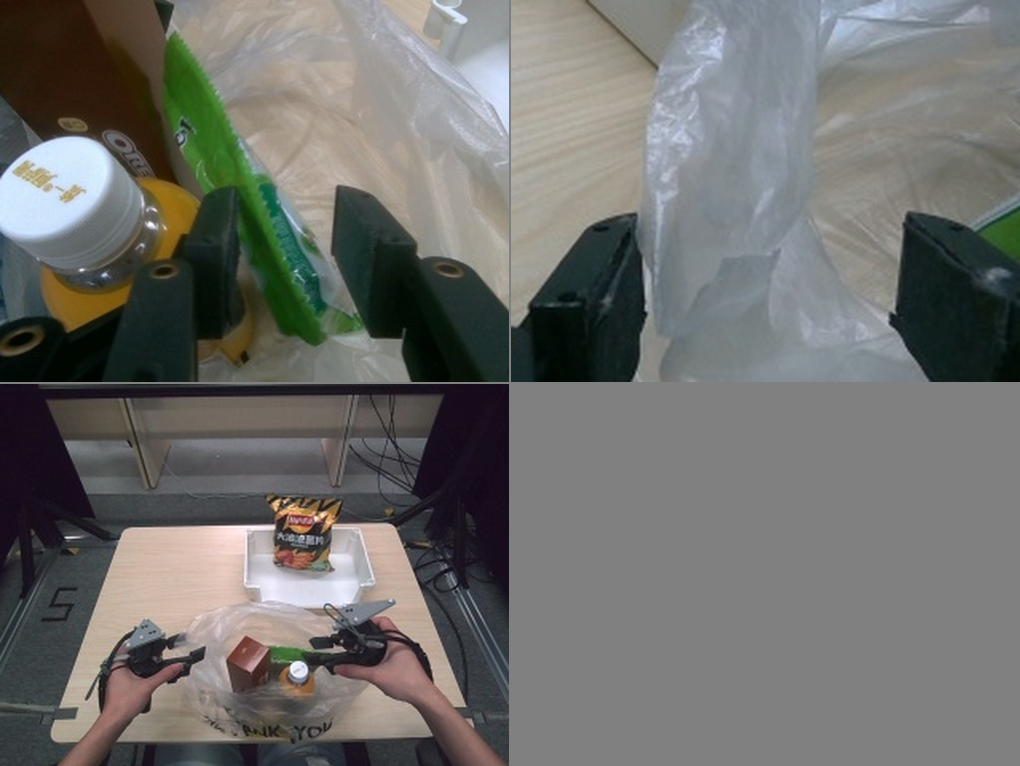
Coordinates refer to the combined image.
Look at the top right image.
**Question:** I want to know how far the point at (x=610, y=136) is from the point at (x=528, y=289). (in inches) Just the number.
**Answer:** 3.8

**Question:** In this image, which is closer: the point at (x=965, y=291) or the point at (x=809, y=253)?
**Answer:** point at (x=965, y=291)

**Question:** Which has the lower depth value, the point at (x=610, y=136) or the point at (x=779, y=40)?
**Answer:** point at (x=779, y=40)

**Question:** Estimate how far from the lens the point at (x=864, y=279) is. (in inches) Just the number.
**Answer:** 8.9

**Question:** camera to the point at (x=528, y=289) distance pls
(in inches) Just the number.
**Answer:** 7.3

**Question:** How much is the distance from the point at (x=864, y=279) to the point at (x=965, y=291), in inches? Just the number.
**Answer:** 5.9

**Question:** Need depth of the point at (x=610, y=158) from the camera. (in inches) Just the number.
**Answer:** 9.7

